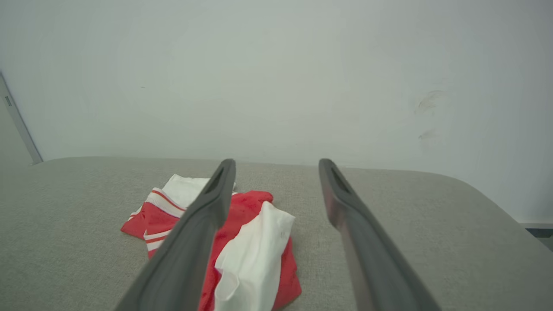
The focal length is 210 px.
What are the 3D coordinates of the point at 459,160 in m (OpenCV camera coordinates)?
(0.549, 0.021, 0.617)

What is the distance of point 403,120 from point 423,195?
300 mm

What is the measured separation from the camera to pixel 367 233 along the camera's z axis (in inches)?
2.71

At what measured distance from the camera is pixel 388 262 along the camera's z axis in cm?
6.0

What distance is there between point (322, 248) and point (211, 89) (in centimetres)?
54.9

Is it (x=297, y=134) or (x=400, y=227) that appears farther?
(x=297, y=134)

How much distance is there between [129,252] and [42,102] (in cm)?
91.2

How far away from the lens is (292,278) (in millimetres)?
213

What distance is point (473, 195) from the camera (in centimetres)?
37.5

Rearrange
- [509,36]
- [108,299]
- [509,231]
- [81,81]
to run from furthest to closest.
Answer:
[81,81]
[509,36]
[509,231]
[108,299]

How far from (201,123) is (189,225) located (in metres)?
0.662

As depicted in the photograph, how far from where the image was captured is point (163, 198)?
0.267 meters

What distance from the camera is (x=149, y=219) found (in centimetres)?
23.8

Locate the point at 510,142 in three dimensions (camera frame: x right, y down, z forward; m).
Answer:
(0.672, -0.030, 0.572)

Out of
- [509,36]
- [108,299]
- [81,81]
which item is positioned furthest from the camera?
[81,81]

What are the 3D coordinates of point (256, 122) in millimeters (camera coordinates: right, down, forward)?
(-61, -97, 659)

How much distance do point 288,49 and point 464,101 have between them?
49.1 centimetres

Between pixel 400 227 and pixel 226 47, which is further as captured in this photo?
pixel 226 47

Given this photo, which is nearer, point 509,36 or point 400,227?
point 400,227

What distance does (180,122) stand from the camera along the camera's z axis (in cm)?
69.6

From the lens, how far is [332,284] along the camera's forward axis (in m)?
0.222

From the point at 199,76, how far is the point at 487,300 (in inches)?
28.57

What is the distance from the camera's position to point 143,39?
0.608m
